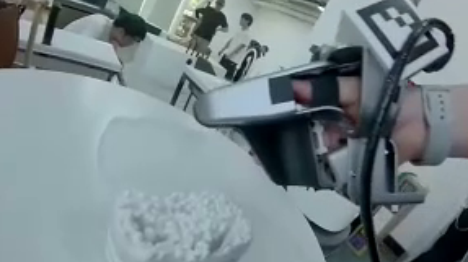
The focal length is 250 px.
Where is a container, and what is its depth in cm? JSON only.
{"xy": [178, 227], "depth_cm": 11.1}
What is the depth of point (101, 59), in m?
1.040
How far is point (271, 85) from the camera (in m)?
0.169
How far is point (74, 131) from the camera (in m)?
0.263
